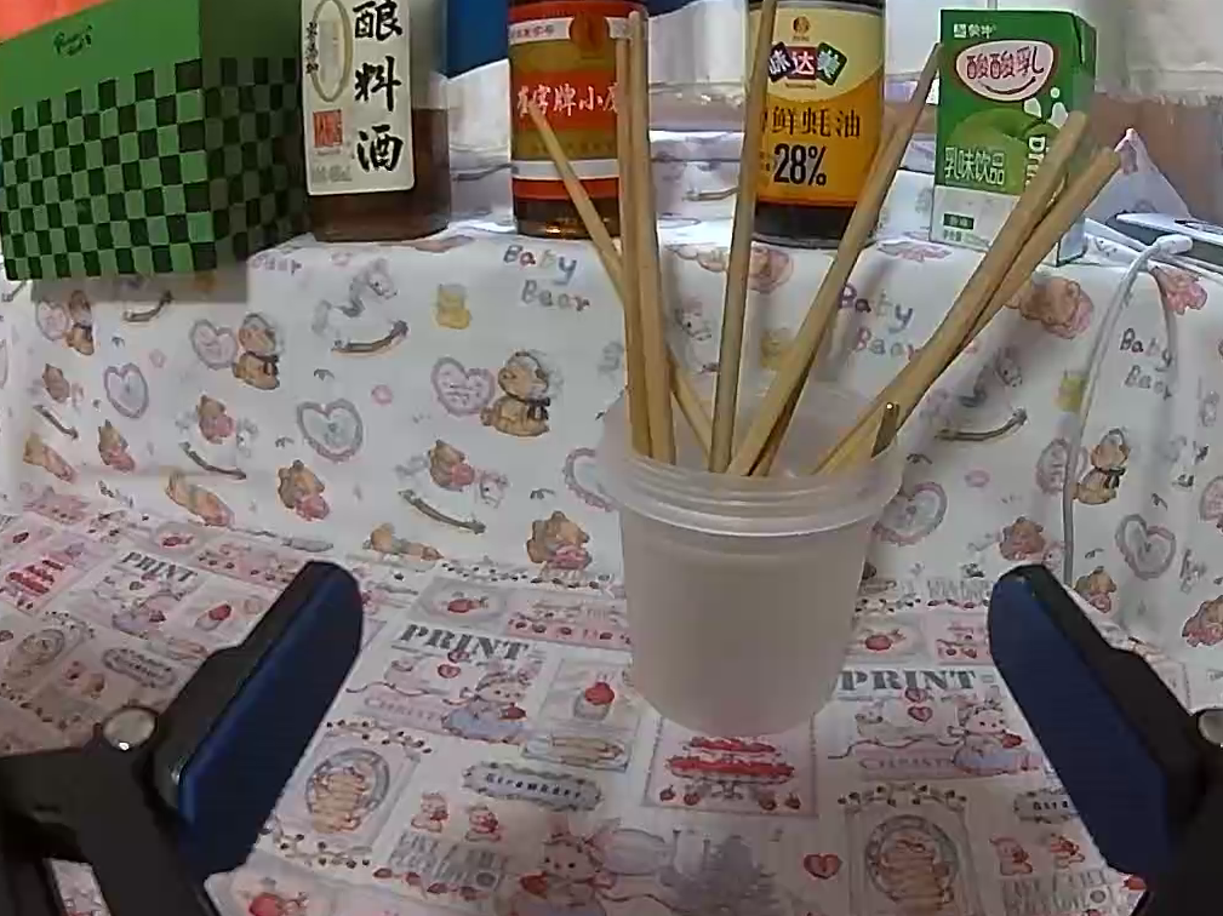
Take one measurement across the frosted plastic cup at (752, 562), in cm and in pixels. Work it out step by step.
Real size ≈ 7.5 cm
Edges: (624, 574), (866, 552)
Size in pixels = √((866 - 624)² + (574 - 552)²) = 243 px
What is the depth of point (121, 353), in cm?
30.7
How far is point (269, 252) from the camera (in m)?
0.297
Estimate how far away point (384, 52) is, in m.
0.288
